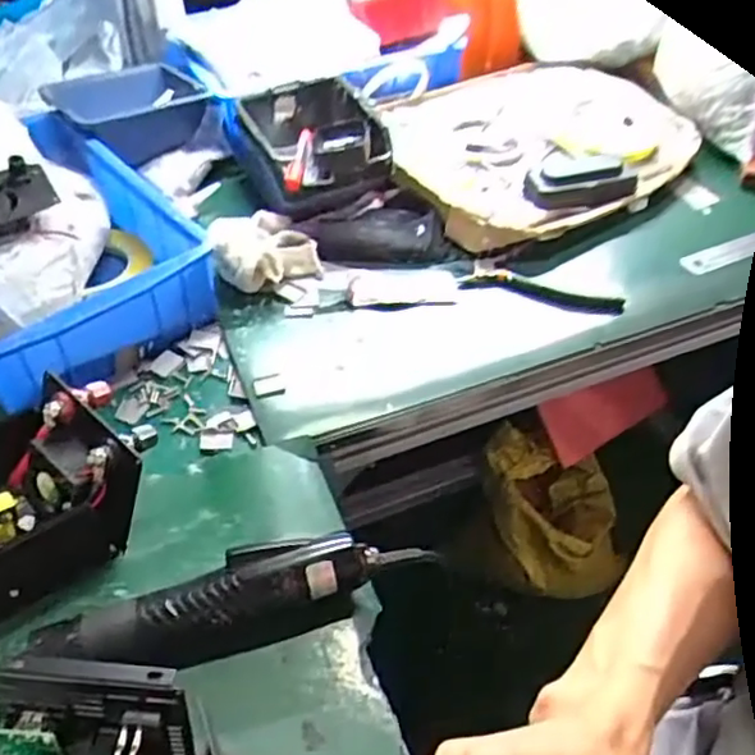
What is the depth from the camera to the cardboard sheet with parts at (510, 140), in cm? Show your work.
Edge pixels: (403, 184), (683, 116)
Real span across the view: about 29.8 cm
Apparent span = sqrt((683 - 403)^2 + (184 - 116)^2) = 288 px
Focal length: about 760 px
Distance from the camera = focal length * real span / apparent span = 760 * 29.8 / 288 = 78.6 cm
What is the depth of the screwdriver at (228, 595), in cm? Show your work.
Edge pixels: (56, 657), (415, 548)
Real span across the view: about 23.1 cm
Apparent span = sqrt((415 - 56)^2 + (657 - 548)^2) = 375 px
Distance from the camera = focal length * real span / apparent span = 760 * 23.1 / 375 = 46.8 cm
